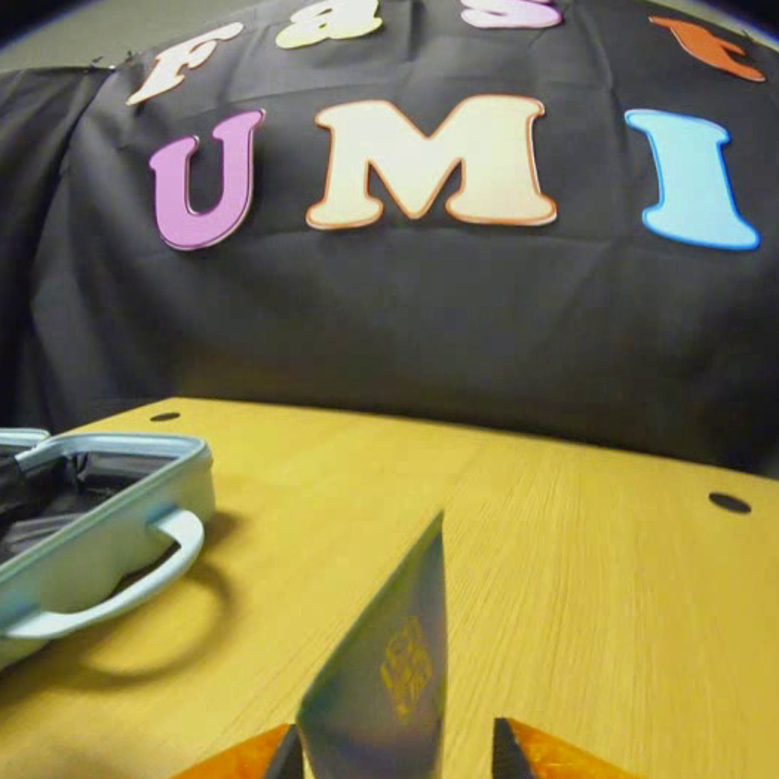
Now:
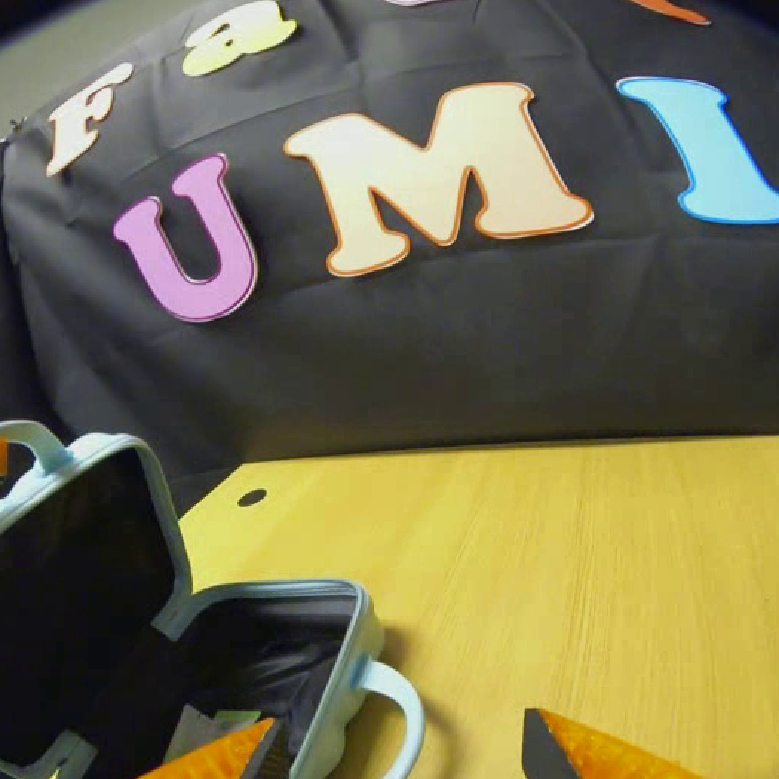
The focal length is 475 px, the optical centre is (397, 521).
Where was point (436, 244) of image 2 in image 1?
[406, 215]
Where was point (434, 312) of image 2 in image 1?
[384, 274]
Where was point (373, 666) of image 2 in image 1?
[181, 514]
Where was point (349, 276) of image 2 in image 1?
[321, 229]
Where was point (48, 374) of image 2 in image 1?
[37, 274]
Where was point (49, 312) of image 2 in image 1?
[66, 219]
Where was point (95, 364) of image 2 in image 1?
[81, 273]
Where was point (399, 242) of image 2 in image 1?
[374, 208]
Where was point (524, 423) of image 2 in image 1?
[438, 397]
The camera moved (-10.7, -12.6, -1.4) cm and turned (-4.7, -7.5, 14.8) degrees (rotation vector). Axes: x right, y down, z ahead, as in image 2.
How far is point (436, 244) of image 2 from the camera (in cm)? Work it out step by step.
Same point in image 1: (406, 215)
Lens distortion: too large to triangulate
Depth ≈ 54.6 cm
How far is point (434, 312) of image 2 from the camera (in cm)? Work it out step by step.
Same point in image 1: (384, 274)
Lens distortion: too large to triangulate
Depth ≈ 61.7 cm
